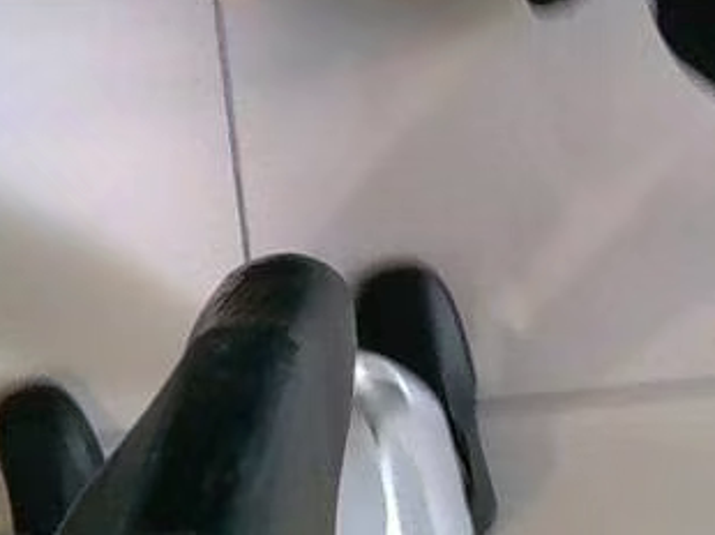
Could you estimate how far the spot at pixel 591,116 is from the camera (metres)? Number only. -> 0.569
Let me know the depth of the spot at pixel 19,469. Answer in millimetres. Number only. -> 666
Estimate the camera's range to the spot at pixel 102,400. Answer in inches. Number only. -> 26.4
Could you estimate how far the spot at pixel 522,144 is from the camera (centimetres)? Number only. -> 57.9
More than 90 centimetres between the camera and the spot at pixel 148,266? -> no
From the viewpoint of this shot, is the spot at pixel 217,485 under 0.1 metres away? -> yes
